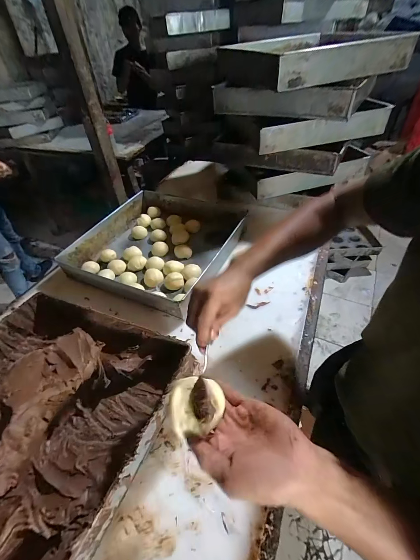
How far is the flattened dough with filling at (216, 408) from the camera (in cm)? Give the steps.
Edge pixels: (198, 377), (198, 437)
Physical size ≈ 6.3 cm
Apparent size = 437 − 377 = 60 px
Focal length ≈ 260 px
Depth = focal length × physical size / apparent size = 260 × 6.3 / 60 = 27.3 cm
